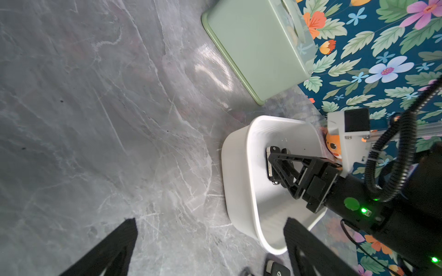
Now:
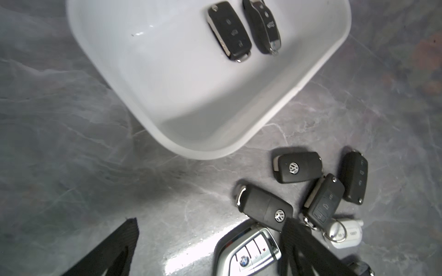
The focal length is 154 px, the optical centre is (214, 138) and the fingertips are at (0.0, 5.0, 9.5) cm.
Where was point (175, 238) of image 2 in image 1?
out of view
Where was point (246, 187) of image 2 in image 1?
[248, 275]
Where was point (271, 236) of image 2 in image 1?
out of view
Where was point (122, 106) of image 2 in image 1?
[209, 170]
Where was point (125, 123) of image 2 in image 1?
[207, 183]
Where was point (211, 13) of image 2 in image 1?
[270, 150]
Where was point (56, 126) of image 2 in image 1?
[171, 159]
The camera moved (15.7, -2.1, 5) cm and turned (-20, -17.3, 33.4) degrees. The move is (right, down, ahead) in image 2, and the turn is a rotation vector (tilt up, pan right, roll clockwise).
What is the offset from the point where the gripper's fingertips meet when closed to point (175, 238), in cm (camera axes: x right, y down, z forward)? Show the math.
Same point in image 1: out of view, so can't triangulate
Depth ≈ 16.0 cm
Right of the camera ≈ -4.0 cm
Down from the camera ≈ 9.7 cm
Offset = (right, down, depth) − fingertips = (-4.0, 9.7, 16.0) − (0.0, 5.0, 9.5) = (-4.0, 4.7, 6.5) cm
Would the fingertips close on that exact spot? no
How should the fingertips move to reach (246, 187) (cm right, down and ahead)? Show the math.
Same point in image 1: (248, 275)
Lens distortion: small
Without the rotation = (248, 275) rotated by (20, 17.3, -33.4) degrees = (345, 166)
Shift in x = 345 − 246 = 99 px
Pixels from centre = 345 − 214 = 131 px
Depth = (focal length × move right − pixels from centre × move ahead) ÷ shift = (154 × 15.7 − 131 × 5) ÷ 99 = (2417.8 − 655) ÷ 99 = 1762.8 ÷ 99 = 17.8 cm
Right of the camera ≈ 3.7 cm
Down from the camera ≈ 5.2 cm
Offset = (right, down, depth) − fingertips = (3.7, 5.2, 17.8) − (0.0, 5.0, 9.5) = (3.7, 0.2, 8.3) cm
Would the fingertips close on that exact spot? no
